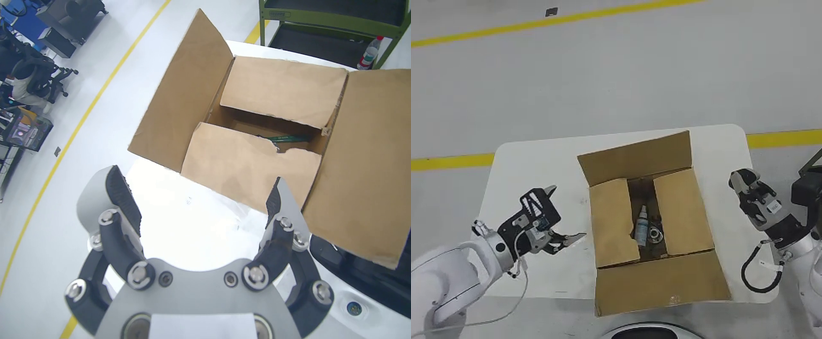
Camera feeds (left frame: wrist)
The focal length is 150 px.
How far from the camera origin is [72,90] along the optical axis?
219.7 cm

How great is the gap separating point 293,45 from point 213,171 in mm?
1287

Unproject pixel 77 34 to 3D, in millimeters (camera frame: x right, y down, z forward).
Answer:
(-2043, -2264, 2299)

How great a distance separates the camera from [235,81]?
0.348 m

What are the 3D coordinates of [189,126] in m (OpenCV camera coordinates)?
(-0.021, -0.096, 0.328)

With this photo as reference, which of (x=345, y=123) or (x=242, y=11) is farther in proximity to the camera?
(x=242, y=11)

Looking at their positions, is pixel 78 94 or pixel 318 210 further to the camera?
pixel 78 94

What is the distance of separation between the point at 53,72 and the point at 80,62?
0.444m

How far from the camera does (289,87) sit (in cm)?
30.1

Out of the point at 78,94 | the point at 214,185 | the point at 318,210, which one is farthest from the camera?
the point at 78,94

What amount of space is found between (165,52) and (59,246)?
2399 millimetres

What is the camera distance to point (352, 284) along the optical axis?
0.484 m

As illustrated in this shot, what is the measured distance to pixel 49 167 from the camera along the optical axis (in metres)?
1.934

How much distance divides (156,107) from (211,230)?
0.350 metres

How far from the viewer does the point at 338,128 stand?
0.241m

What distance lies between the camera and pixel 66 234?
1.521 m

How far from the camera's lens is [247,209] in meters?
0.421

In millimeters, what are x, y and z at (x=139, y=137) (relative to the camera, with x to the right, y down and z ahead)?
(-103, -57, 259)

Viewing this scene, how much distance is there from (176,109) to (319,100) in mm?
271

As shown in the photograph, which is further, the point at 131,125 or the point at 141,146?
the point at 131,125

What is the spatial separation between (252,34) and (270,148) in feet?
5.317

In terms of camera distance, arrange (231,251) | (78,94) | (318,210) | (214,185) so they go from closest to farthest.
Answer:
(318,210) → (214,185) → (231,251) → (78,94)

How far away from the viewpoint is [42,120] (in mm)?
2090
